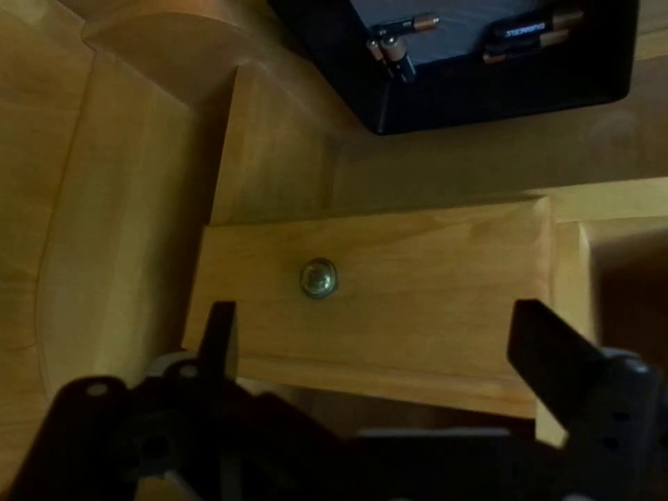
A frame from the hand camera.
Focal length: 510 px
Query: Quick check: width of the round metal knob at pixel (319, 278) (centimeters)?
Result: It measures about 1.9cm.
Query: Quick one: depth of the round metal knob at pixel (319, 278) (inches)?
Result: That's 10.1in.
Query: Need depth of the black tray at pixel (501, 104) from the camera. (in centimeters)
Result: I'd estimate 35.0cm.
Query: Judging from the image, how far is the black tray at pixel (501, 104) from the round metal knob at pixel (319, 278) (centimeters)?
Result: About 19.7cm apart.
